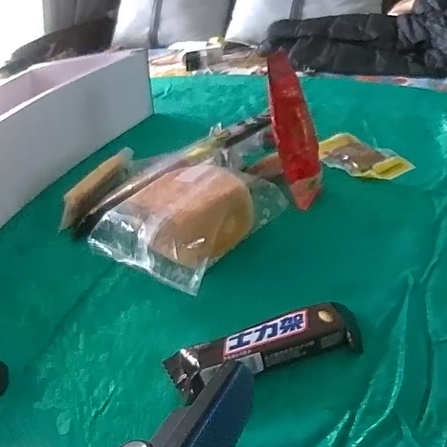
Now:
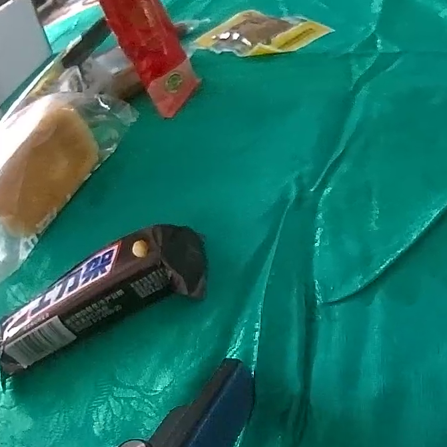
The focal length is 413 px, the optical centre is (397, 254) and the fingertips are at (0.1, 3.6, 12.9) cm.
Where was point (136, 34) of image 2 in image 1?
[294, 144]
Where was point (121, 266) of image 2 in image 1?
[314, 326]
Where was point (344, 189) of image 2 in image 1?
[441, 283]
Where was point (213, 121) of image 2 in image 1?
[339, 222]
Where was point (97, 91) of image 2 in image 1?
[235, 170]
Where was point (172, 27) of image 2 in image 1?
[316, 145]
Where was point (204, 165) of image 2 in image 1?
[343, 254]
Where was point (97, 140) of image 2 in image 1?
[255, 213]
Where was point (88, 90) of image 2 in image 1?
[232, 168]
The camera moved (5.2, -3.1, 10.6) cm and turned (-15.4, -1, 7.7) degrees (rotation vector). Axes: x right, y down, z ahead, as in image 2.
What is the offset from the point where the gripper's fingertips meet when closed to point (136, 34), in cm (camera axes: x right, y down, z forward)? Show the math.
Match in image 1: (294, 144)
Lens distortion: too large to triangulate
Depth by eye ≈ 17.1 cm
Right of the camera ≈ -14.5 cm
Down from the camera ≈ -12.2 cm
From the fingertips = (right, down, depth) - fingertips = (-14.5, -12.2, 17.1) - (0.1, 3.6, 12.9) = (-14.6, -15.8, 4.2) cm
Between the fingers? no
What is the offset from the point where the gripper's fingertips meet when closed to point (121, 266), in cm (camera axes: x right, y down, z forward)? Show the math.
Match in image 1: (314, 326)
Lens distortion: too large to triangulate
Depth by eye ≈ 11.9 cm
Right of the camera ≈ -9.5 cm
Down from the camera ≈ 0.4 cm
From the fingertips = (right, down, depth) - fingertips = (-9.5, 0.4, 11.9) - (0.1, 3.6, 12.9) = (-9.6, -3.2, -1.0) cm
Between the fingers? no
